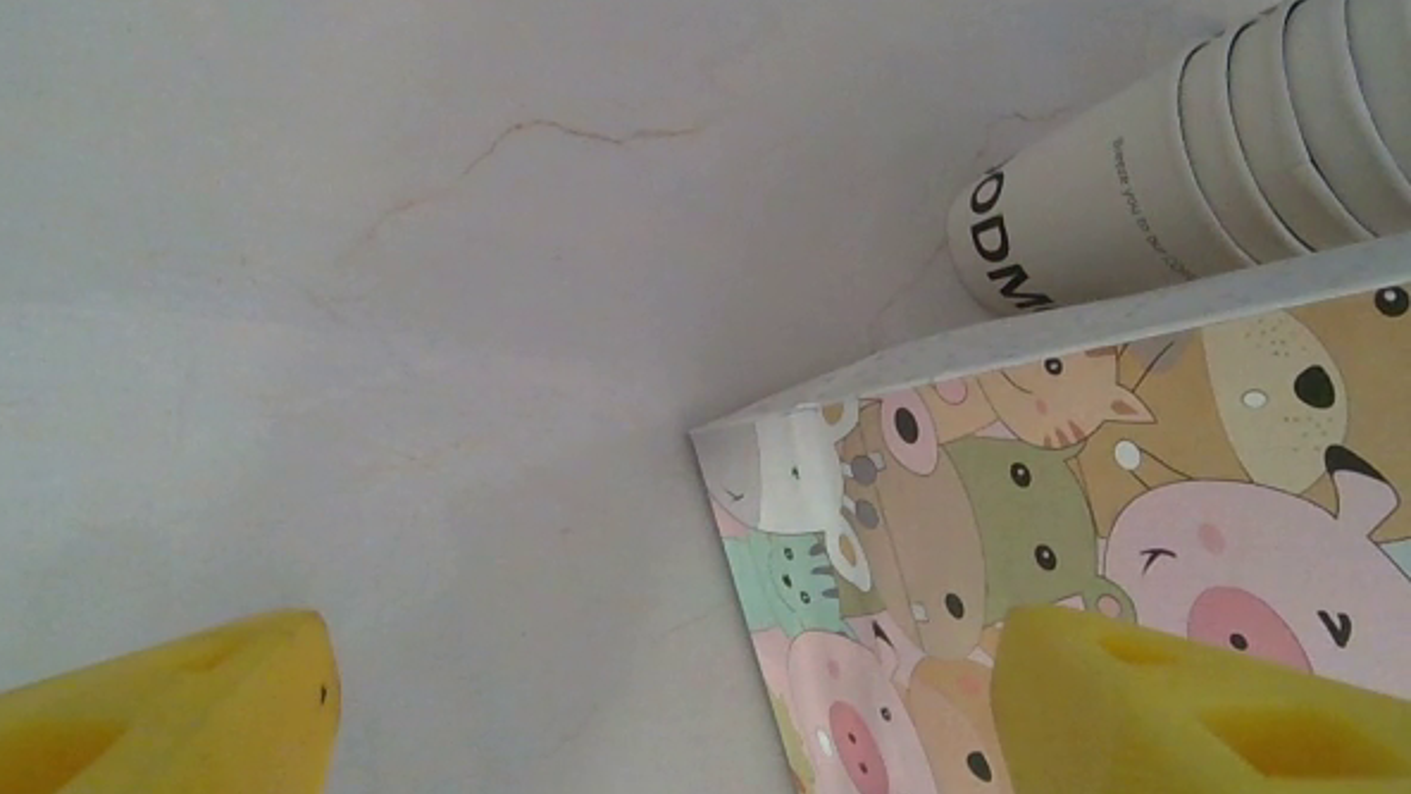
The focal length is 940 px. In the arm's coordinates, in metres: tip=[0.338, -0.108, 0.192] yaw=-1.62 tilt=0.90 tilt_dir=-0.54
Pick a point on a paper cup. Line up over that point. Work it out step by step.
Paper cup: pixel (1095, 213)
Spot straight below the gripper: (313, 632)
Offset right in the picture: about 0.236 m
Offset up in the picture: about 0.136 m
Picture right, in the arm's axes = (cos(yaw), sin(yaw)) = (cos(-1.62), sin(-1.62)) = (-0.049, -0.999)
Picture up, in the arm's axes = (-sin(yaw), cos(yaw)) = (0.999, -0.049)
Move = offset right * picture right + offset up * picture up = 0.236 * (-0.049, -0.999) + 0.136 * (0.999, -0.049) = (0.124, -0.242) m
Goal = tip + move = (0.338, -0.108) + (0.124, -0.242) = (0.462, -0.350) m
Distance to move = sqrt(0.124^2 + (-0.242)^2) = 0.272 m
Lined up before the move (within 0.02 m)? 0.272 >= 0.02, so no
